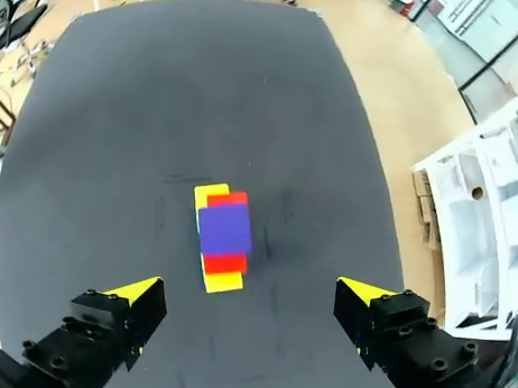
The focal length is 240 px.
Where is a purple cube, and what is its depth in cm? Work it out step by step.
Pixel: (224, 228)
Endpoints: (200, 230), (249, 228)
Apparent span = sqrt((249 - 200)**2 + (230 - 228)**2) = 49 px
Actual span ~ 3.6 cm
Distance from the camera = focal length * actual span / apparent span = 240 * 3.6 / 49 = 17.6 cm
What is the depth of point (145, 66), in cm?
33.4
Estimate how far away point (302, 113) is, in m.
0.358
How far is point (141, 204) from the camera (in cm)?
27.2
